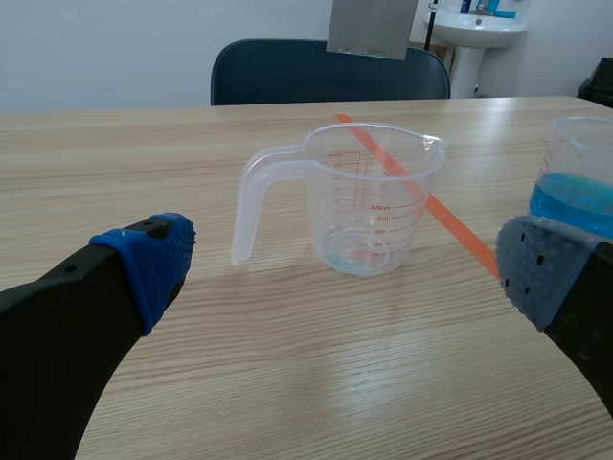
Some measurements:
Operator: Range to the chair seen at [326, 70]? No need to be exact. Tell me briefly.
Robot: It's roughly 645mm from the lens.
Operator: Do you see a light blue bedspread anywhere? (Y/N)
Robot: N.
